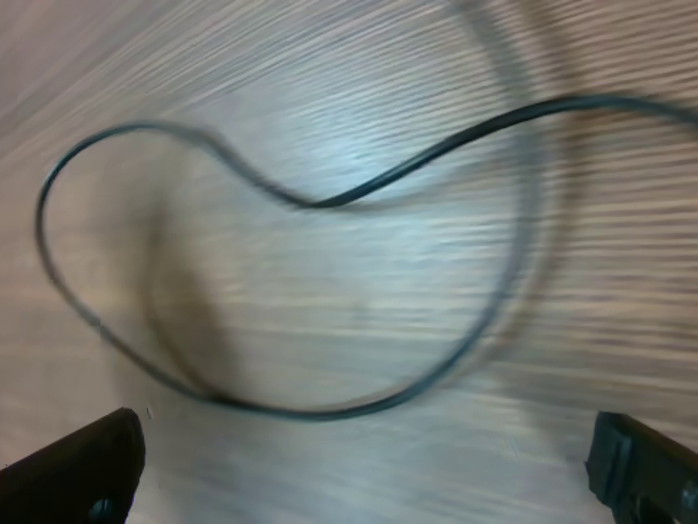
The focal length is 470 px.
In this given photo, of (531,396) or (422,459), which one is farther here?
(422,459)

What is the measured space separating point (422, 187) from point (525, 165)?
0.109 feet

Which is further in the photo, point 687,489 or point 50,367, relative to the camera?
point 50,367

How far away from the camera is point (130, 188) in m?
0.259

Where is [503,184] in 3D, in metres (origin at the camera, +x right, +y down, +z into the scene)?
(0.045, -0.022, 0.133)

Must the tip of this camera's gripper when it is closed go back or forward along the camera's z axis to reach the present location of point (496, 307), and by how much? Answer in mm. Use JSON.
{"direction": "forward", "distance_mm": 43}

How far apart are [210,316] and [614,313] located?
0.559ft

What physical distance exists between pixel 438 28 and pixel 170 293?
0.177 m

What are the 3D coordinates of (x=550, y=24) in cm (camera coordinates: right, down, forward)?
(5.4, -6.3, 12.2)

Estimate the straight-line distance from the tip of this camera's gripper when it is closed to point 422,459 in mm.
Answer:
72

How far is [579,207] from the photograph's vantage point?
0.121 metres

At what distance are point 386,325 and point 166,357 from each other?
14.1cm

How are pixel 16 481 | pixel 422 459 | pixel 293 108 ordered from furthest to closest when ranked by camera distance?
1. pixel 293 108
2. pixel 422 459
3. pixel 16 481

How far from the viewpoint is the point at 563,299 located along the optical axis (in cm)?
12.5

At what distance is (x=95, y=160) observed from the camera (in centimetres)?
28.2

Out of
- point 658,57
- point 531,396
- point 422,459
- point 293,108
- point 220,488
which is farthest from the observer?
point 220,488

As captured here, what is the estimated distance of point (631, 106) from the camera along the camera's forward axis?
0.111 m

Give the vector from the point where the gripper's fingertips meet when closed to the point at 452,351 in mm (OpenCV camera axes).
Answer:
(28, -6, 52)

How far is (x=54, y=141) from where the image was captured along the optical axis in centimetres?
31.3

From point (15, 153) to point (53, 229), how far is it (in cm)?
8.0

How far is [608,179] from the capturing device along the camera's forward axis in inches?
4.57

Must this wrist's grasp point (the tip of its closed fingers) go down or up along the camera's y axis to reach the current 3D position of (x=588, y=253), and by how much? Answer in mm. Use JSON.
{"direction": "up", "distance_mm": 37}

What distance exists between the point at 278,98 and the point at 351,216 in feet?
0.192

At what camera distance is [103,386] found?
11.63 inches

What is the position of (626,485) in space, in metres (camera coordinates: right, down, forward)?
(0.051, 0.041, 0.083)

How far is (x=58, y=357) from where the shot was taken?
33.5 cm

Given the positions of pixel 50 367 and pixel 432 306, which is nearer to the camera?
pixel 432 306
